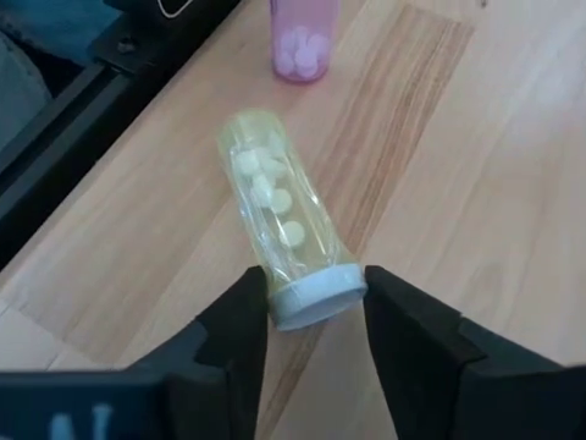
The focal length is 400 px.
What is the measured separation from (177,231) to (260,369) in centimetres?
6.1

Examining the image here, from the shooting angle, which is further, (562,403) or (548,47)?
(548,47)

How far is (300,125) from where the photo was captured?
5.80 inches

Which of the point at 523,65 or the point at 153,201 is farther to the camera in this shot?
the point at 523,65

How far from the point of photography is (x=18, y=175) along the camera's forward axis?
0.135 metres

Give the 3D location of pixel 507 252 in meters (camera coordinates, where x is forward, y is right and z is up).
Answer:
(0.128, 0.069, -0.010)

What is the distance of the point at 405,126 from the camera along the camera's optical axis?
148 mm

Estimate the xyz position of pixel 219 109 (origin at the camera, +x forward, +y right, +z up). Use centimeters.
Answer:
(15.0, -2.8, 4.2)

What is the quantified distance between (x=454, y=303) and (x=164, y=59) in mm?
138

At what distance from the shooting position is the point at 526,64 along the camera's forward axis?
161 millimetres

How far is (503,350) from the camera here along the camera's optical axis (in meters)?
0.065

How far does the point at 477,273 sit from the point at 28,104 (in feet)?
1.769

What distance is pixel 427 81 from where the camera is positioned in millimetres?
157

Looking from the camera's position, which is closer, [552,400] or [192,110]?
[552,400]

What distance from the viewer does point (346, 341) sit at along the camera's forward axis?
11.6cm

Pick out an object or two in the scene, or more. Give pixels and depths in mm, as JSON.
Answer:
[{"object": "yellowish bottle", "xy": [286, 235], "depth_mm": 107}, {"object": "pink bottle", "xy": [303, 34], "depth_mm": 134}]

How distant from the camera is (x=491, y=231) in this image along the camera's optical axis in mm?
131

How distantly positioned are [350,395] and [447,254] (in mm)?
53
